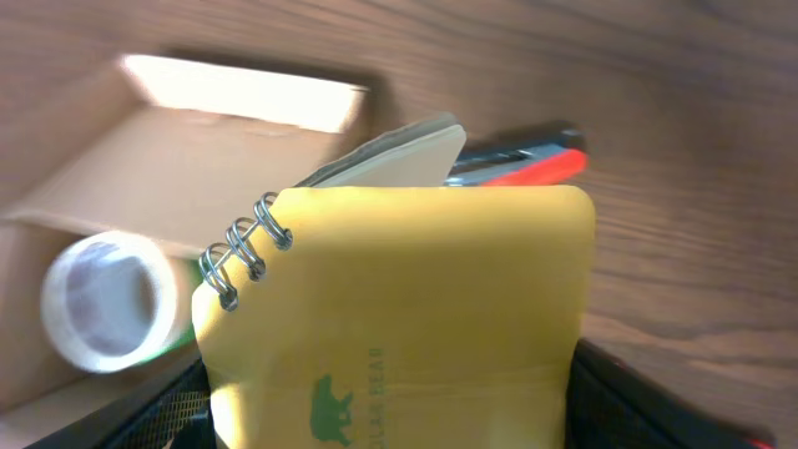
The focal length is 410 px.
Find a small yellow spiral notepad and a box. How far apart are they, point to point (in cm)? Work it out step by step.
Small yellow spiral notepad: at (394, 342), depth ~ 8.3 cm
Box: at (147, 155), depth ~ 29.2 cm
Difference across the image ~ 19.5 cm
Depth difference = 29.2 - 8.3 = 20.9 cm
Straight-line distance = sqrt(difference across the image**2 + depth difference**2) = sqrt(19.5**2 + 20.9**2) = 28.6 cm
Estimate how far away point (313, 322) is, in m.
0.08
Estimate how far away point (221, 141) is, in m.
0.30
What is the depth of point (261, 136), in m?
0.31
